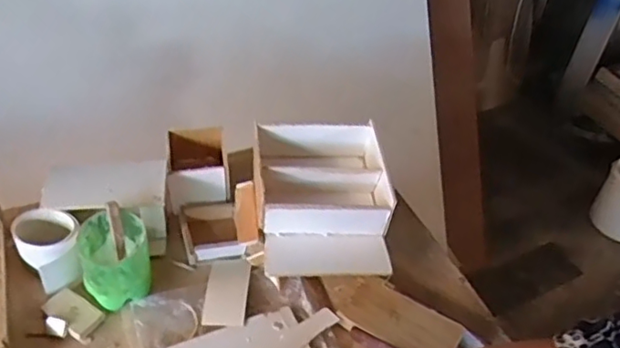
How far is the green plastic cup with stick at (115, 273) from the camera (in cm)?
52.3
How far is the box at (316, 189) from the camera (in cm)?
60.1
